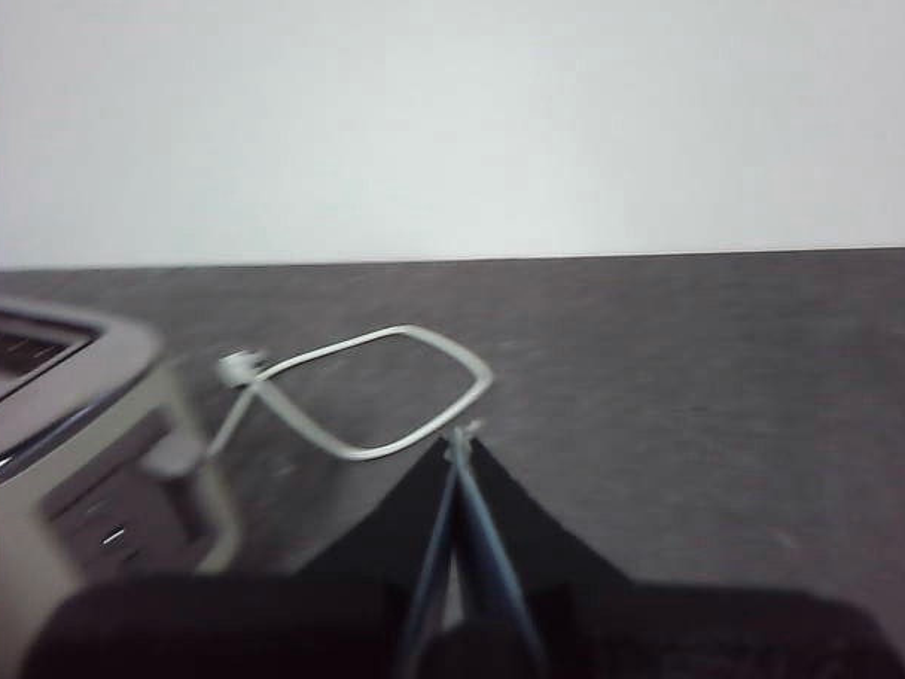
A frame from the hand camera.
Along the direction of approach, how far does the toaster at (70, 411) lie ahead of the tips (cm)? 17.6cm
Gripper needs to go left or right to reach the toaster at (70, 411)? Left
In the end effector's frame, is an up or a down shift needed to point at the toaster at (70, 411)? Down
